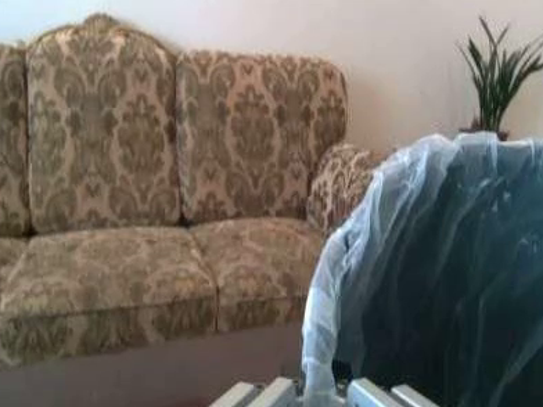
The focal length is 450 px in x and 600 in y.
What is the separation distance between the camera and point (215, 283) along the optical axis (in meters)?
1.331

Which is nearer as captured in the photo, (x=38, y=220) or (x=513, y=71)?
(x=38, y=220)

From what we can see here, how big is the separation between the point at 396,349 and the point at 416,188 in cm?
7.9

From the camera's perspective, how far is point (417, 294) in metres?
0.280

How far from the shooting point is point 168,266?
134.0cm

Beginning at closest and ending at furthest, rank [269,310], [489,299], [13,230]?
[489,299], [269,310], [13,230]

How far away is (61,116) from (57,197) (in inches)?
8.63

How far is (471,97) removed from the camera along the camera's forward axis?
8.705 ft

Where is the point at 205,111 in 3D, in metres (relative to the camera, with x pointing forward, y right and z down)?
(1.816, -0.262, -0.274)

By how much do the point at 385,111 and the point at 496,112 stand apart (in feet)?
1.954

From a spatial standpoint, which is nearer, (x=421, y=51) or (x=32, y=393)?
(x=32, y=393)

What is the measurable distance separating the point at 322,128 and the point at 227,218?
0.512 m

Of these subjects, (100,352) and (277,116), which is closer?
(100,352)

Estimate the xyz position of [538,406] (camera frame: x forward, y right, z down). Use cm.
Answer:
(27.2, 16.7, 9.6)

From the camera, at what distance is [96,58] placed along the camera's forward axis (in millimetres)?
1717

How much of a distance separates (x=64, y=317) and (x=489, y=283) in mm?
1098

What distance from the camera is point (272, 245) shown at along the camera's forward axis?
5.033 feet

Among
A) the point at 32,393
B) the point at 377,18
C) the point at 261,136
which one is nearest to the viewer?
the point at 32,393

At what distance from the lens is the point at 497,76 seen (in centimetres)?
240.3

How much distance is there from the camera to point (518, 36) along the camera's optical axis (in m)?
2.719

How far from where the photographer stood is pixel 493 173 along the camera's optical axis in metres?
0.272

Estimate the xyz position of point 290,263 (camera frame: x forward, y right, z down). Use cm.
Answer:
(141.2, 5.7, 14.2)

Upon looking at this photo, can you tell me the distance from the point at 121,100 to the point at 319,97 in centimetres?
81.0
